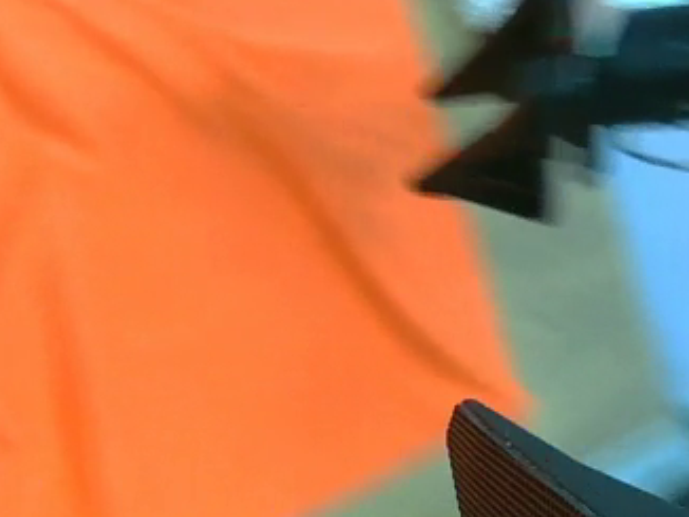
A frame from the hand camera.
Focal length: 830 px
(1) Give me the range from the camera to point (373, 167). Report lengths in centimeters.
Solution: 53.5 cm
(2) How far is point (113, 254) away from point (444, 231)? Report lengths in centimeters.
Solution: 25.4 cm
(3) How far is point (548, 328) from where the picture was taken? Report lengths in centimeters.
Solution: 62.8 cm
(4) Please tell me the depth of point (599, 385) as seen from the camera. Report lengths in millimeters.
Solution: 657 mm
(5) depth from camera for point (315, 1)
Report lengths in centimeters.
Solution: 53.3 cm
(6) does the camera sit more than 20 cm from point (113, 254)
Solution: yes
